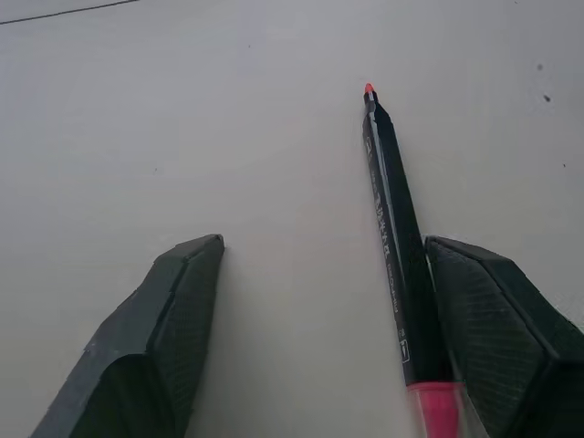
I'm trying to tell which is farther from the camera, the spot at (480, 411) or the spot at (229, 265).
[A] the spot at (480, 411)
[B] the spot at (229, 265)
B
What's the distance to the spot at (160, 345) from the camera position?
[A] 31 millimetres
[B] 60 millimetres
B
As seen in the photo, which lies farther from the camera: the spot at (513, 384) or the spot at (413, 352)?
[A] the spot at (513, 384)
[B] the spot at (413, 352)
B
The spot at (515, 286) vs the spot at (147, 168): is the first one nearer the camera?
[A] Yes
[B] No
A
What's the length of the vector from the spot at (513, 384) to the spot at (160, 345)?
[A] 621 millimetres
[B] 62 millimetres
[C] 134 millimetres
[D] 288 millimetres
B
